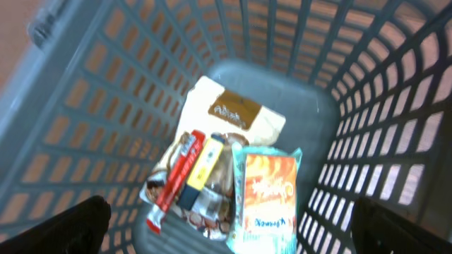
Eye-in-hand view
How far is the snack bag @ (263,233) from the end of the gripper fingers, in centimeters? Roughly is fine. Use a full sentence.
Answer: Distance from the claw tips to the snack bag @ (263,233) is estimated at 16 centimeters.
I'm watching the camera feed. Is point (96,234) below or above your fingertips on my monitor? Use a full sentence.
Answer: Point (96,234) appears below the fingertips in the image.
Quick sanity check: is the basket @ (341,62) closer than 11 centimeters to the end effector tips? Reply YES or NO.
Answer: NO
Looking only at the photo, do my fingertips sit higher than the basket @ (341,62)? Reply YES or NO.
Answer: NO.
